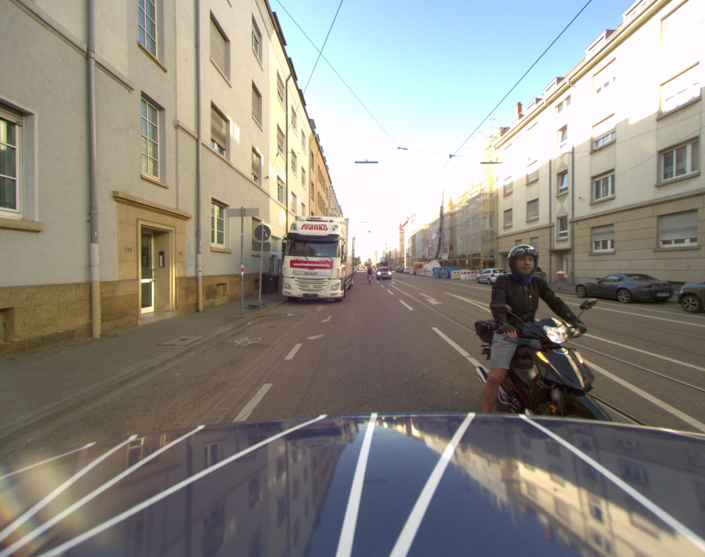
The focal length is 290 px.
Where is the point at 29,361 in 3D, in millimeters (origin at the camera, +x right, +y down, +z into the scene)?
(-5025, 1295, 4994)

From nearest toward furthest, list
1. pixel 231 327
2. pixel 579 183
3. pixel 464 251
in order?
pixel 231 327
pixel 579 183
pixel 464 251

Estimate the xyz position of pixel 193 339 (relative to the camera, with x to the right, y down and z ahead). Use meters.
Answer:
(-3.45, 1.33, 6.69)

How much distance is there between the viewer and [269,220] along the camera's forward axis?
1669cm

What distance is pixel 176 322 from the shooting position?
847 cm

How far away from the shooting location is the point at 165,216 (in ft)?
26.0

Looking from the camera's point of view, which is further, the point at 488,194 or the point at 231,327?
the point at 488,194

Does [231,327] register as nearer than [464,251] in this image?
Yes

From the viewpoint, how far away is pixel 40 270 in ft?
16.9

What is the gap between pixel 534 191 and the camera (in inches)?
912

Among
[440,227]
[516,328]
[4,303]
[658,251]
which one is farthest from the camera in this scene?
[440,227]

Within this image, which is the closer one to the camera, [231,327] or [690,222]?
[231,327]

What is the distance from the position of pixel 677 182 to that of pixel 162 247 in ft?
68.6

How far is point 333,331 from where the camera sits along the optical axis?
7673 mm

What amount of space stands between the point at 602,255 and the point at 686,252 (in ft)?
15.1

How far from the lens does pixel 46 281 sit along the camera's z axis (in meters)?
5.24

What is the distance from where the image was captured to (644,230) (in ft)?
45.1

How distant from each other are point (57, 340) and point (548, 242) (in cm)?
2644

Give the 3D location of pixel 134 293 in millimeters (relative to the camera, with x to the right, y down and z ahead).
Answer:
(-4973, 339, 7100)

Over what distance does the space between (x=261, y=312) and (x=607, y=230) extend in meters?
19.9

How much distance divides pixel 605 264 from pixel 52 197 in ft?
76.1

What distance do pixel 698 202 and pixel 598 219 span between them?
5379 millimetres

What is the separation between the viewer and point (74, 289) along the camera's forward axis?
5.74 metres
